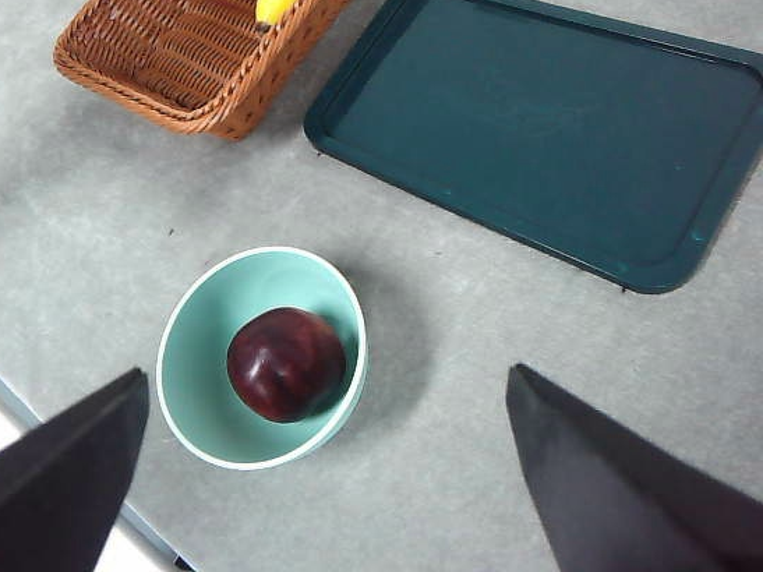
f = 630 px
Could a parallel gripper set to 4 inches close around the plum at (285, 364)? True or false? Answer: True
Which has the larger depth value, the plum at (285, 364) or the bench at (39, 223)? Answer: The bench
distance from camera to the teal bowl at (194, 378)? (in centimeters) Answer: 35 centimeters
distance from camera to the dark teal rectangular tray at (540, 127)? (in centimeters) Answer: 40 centimeters
